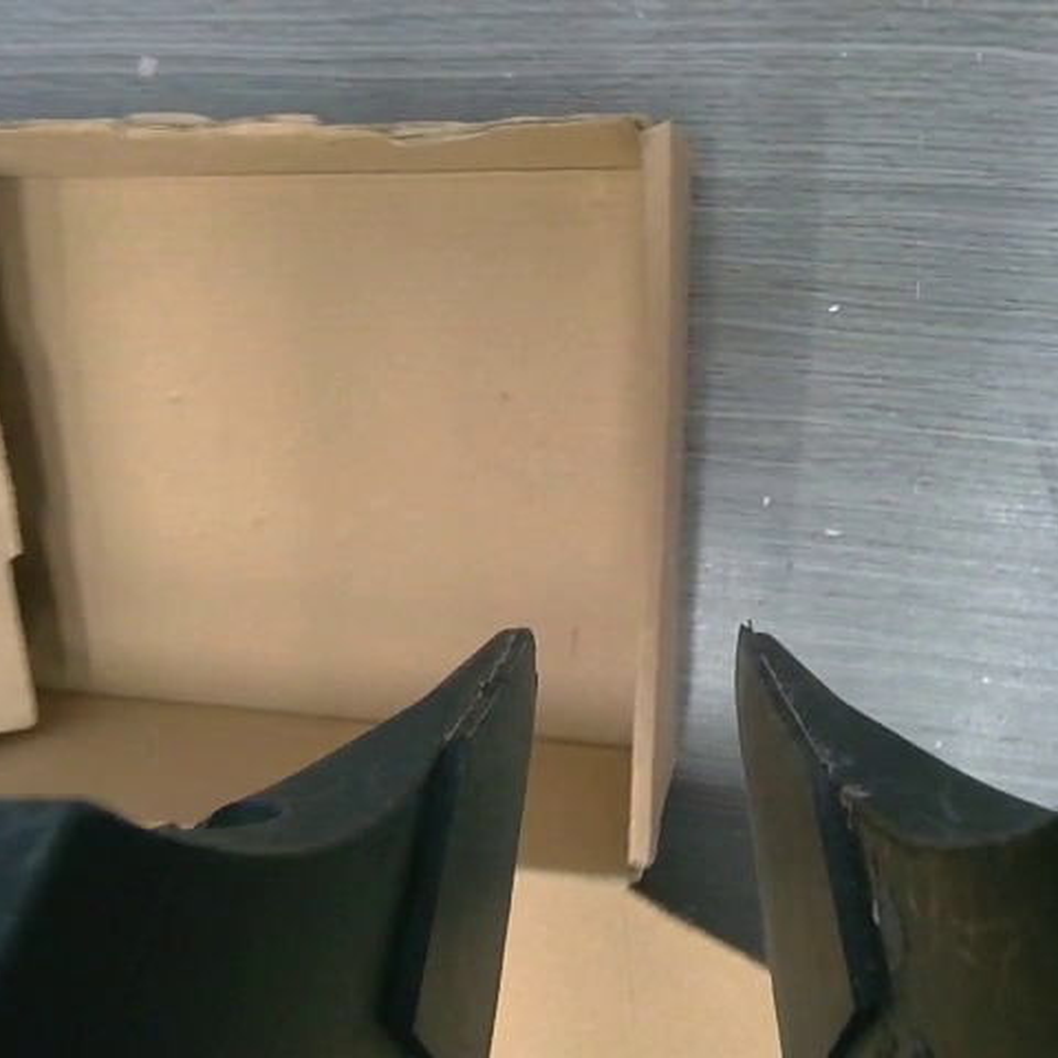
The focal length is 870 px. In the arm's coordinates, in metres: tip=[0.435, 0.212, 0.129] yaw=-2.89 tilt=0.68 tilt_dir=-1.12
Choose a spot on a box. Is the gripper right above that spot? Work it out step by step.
Box: at (336, 386)
Spot straight below the gripper: (696, 517)
Error right in the picture ≈ -0.114 m
Error up in the picture ≈ 0.040 m
Picture right, in the arm's axes = (cos(yaw), sin(yaw)) = (cos(-2.89), sin(-2.89)) = (-0.969, -0.249)
Picture up, in the arm's axes = (-sin(yaw), cos(yaw)) = (0.249, -0.969)
Move = error right × picture right + error up × picture up = -0.114 × (-0.969, -0.249) + 0.040 × (0.249, -0.969) = (0.120, -0.010) m
New position = tip + move = (0.435, 0.212) + (0.120, -0.010) = (0.555, 0.202) m
Distance to move = √(0.120² + (-0.010)²) = 0.120 m
Lined up (within 0.02 m)? 0.120 ≥ 0.02, so no
